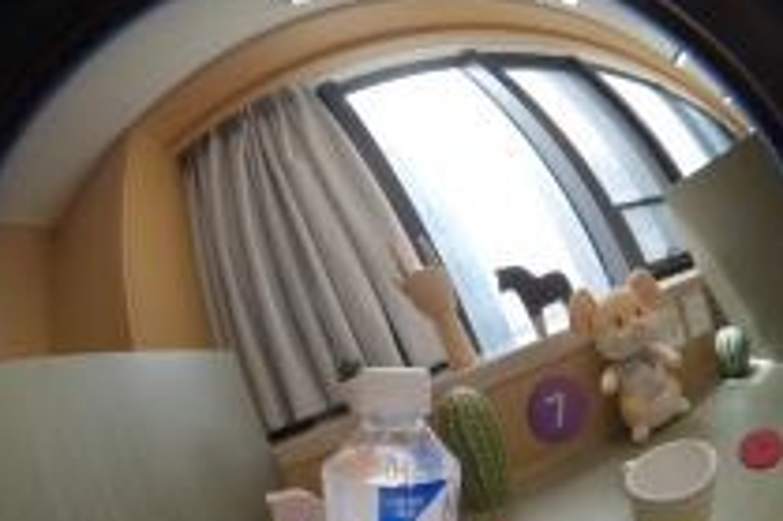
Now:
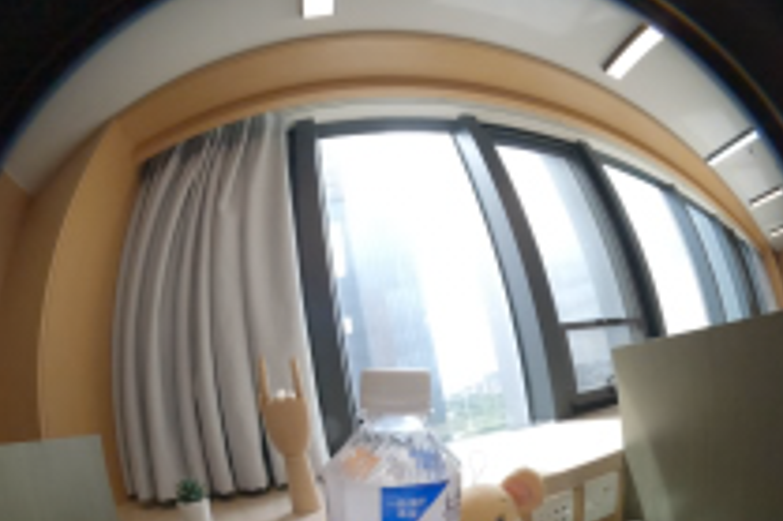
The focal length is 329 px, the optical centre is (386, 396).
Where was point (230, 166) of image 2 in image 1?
[279, 129]
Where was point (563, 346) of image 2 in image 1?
[623, 224]
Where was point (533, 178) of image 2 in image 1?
[547, 91]
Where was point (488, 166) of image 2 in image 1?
[507, 87]
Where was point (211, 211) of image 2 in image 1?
[279, 163]
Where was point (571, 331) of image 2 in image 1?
[625, 211]
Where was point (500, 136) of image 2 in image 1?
[504, 62]
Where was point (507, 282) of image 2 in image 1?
[559, 178]
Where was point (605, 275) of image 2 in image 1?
[635, 163]
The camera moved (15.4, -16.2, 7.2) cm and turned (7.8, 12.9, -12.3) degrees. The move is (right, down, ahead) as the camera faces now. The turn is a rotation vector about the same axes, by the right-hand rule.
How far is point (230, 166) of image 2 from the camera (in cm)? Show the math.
Match in image 1: (279, 129)
Lens distortion: too large to triangulate
Estimated depth ≈ 80.0 cm
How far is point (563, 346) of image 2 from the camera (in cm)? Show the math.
Match in image 1: (623, 224)
Lens distortion: too large to triangulate
Estimated depth ≈ 105.7 cm
